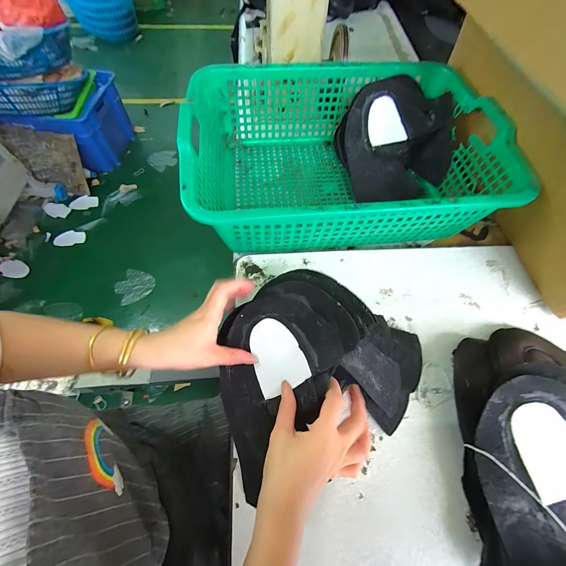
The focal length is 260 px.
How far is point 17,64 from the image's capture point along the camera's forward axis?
1.11 m

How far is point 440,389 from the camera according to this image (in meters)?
0.35

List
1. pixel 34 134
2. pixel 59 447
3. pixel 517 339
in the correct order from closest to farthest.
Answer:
pixel 59 447 < pixel 517 339 < pixel 34 134

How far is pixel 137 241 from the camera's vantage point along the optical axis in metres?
1.47

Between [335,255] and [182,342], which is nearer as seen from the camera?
[182,342]

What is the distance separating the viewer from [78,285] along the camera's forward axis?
1390mm

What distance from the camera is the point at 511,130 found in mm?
400

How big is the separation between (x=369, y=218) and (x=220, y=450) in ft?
1.42

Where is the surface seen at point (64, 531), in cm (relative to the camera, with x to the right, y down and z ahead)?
(-12.9, 14.7, 15.6)

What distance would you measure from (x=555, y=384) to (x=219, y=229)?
0.45 metres

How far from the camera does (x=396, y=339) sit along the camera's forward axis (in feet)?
1.22

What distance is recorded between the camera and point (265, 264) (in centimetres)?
42.7

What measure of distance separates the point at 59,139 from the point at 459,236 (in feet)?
6.00

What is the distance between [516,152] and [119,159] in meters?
1.88

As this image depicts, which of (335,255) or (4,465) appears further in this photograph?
(335,255)

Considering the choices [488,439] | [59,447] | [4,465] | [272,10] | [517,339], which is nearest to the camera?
[4,465]

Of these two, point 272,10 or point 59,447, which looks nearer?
point 59,447

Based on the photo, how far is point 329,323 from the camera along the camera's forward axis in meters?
0.29

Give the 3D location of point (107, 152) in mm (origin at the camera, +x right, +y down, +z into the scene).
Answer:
(-972, -720, 1460)

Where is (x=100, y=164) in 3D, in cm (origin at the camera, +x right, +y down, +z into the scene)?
(-104.5, -68.2, 151.4)

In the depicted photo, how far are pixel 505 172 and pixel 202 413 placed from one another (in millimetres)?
627

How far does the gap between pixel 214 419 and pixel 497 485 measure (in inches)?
15.63

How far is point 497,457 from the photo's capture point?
28.8 centimetres
